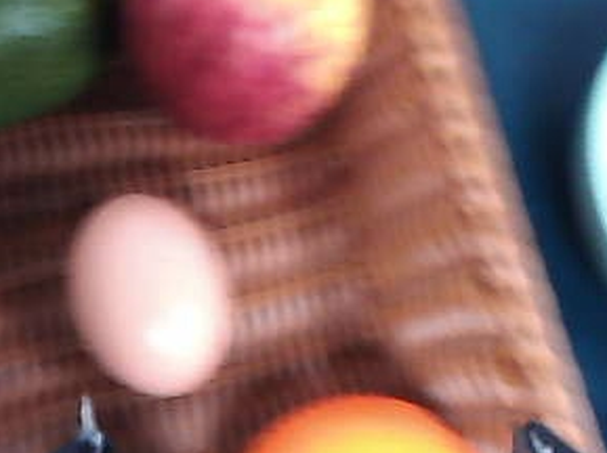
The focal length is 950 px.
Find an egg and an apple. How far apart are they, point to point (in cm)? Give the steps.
Egg: pixel (148, 279), depth ≈ 26.5 cm
Apple: pixel (244, 9), depth ≈ 25.8 cm
Gap in the image plane ≈ 7.9 cm
Depth gap = 26.5 − 25.8 = 0.7 cm
Total distance = √(gap in the image plane² + depth gap²) = √(7.9² + 0.7²) = 7.9 cm
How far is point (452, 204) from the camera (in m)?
0.28
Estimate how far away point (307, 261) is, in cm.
31.9
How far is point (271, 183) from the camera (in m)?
0.32
